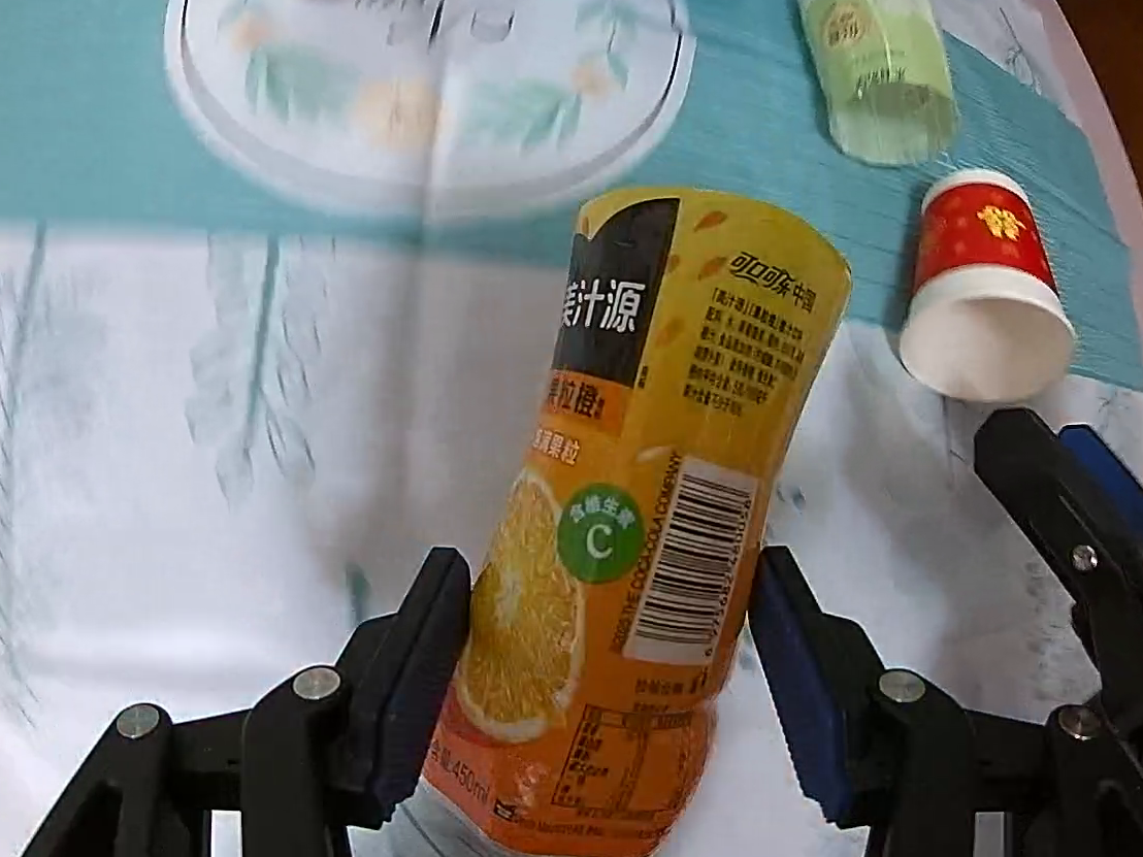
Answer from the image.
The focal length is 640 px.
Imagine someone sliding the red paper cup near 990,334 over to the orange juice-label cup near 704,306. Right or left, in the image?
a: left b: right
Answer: a: left
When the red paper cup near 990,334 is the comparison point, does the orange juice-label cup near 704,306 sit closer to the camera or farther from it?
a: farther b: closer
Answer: b: closer
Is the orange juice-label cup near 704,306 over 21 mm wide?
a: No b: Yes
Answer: b: Yes
